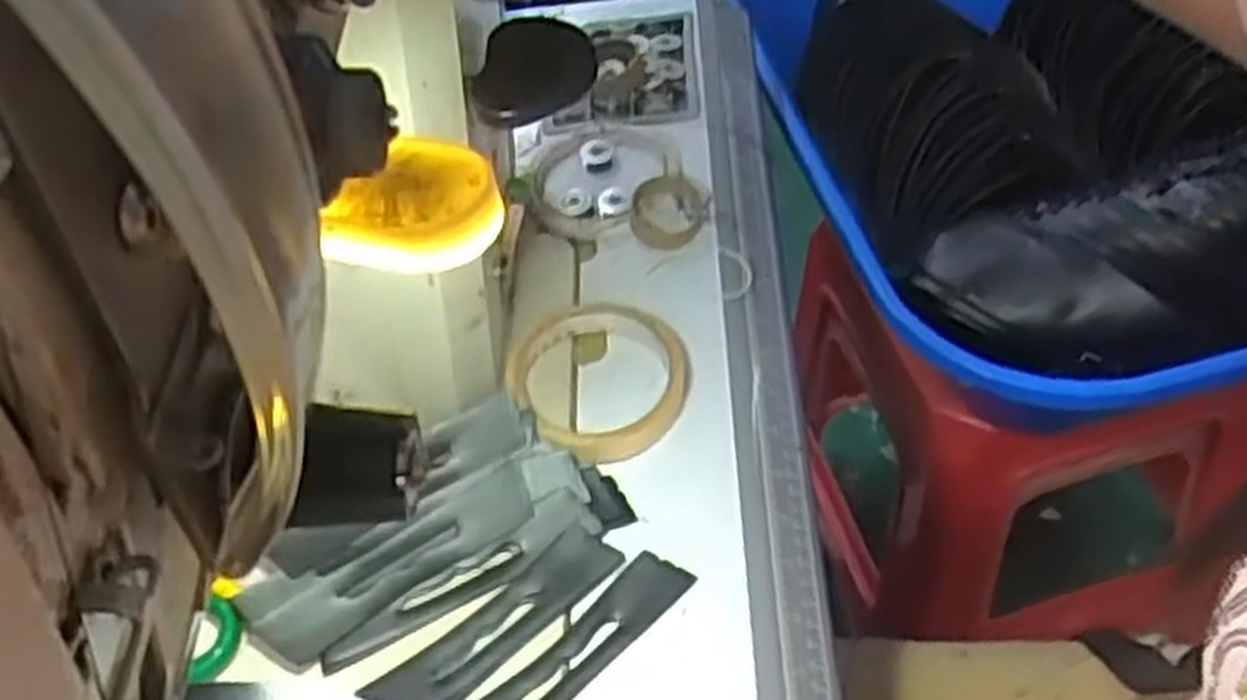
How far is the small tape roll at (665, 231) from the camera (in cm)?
62.6
